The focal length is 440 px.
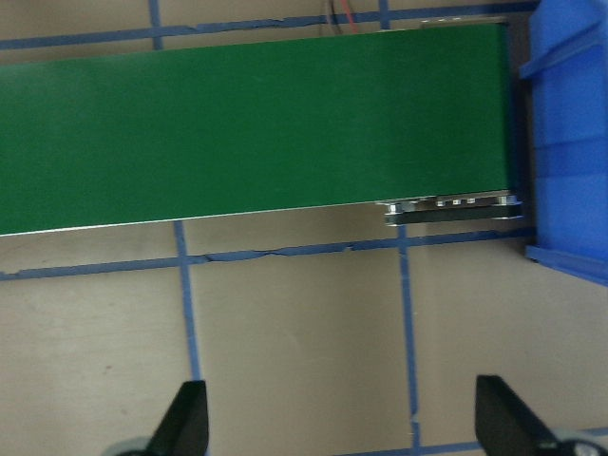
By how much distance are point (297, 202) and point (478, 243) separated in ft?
0.715

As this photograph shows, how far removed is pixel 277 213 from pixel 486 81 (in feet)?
0.784

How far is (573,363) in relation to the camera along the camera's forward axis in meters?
0.502

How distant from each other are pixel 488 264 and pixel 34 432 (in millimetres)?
538

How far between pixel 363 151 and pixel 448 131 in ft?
0.263

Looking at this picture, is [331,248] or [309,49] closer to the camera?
[309,49]

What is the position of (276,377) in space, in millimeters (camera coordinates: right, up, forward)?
(-32, -167, 492)

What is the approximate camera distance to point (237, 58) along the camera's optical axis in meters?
0.392

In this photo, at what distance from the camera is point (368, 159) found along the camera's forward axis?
1.321 feet

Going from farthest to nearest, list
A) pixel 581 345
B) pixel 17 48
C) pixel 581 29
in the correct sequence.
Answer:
1. pixel 581 345
2. pixel 17 48
3. pixel 581 29

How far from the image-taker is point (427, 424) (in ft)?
1.651

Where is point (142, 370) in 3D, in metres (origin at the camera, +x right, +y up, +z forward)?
(-0.179, -0.157, 0.486)

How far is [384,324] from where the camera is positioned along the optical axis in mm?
491

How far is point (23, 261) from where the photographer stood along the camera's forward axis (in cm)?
47.0

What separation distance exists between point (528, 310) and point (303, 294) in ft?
0.831

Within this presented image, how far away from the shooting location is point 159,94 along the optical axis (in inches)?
15.48

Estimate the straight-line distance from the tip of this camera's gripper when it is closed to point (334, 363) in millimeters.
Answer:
346

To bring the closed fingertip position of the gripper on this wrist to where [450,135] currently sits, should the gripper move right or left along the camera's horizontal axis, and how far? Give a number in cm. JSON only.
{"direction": "right", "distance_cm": 12.0}

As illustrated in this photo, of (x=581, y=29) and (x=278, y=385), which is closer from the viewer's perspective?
(x=581, y=29)

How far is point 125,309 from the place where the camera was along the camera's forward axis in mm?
479

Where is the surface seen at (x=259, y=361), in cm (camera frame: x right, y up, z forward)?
(-5.1, -14.8, 49.0)

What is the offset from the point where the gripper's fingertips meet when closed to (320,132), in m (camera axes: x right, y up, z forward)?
(0.002, 0.144, 0.240)

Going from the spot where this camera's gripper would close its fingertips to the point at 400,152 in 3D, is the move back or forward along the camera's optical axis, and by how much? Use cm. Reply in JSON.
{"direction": "forward", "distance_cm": 24.3}

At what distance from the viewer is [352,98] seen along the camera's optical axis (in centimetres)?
39.9

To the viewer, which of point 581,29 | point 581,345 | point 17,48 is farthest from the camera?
point 581,345

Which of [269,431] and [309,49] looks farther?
[269,431]

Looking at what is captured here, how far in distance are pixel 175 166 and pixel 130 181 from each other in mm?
42
